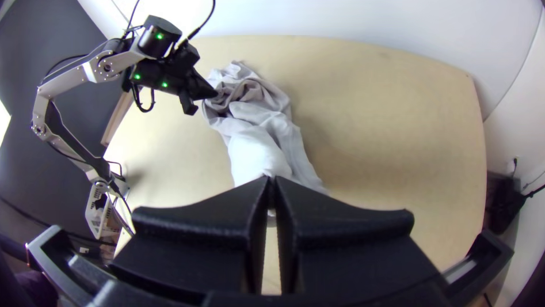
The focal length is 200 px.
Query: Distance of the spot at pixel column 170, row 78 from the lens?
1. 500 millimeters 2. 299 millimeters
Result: 2.
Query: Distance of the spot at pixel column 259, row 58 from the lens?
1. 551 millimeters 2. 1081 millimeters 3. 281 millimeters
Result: 1.
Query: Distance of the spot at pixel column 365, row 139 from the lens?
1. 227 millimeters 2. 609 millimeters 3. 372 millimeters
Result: 3.
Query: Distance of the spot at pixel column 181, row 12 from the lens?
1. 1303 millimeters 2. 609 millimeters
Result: 2.
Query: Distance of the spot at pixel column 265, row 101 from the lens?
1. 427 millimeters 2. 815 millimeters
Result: 1.
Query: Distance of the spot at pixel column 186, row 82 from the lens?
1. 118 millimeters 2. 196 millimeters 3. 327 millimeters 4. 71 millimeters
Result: 3.
